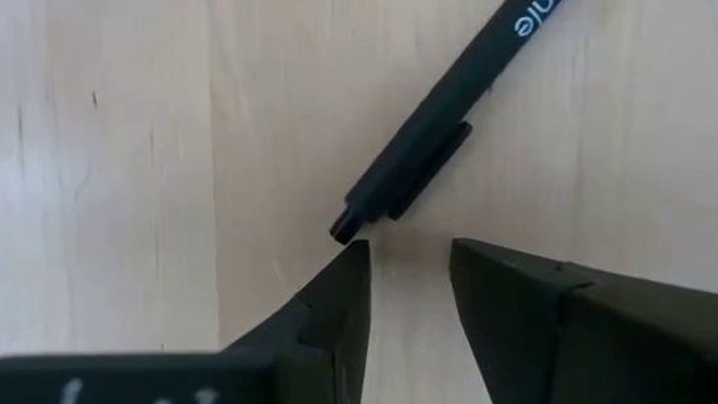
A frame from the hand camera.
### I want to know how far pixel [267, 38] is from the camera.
Around 10.6 centimetres.

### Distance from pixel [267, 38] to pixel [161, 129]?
Around 3.8 centimetres.

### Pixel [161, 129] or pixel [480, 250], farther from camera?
Pixel [161, 129].

